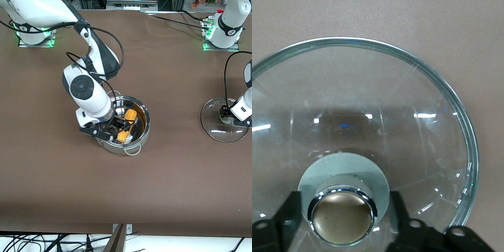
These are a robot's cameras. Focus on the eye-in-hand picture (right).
> How far are the fingers' ends from the tan knob near (342, 219)?
0.9 inches
